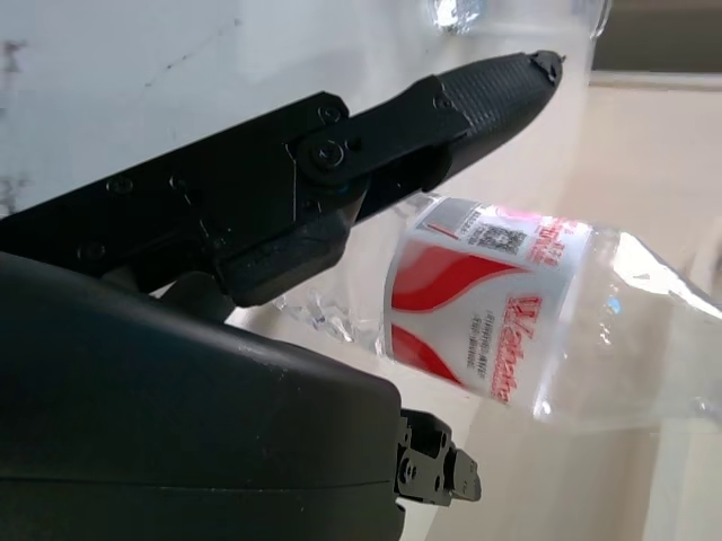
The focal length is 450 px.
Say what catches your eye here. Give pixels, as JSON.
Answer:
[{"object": "bottle", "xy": [508, 327]}]

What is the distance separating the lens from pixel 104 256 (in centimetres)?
6.7

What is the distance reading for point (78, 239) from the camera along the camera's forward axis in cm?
6.6
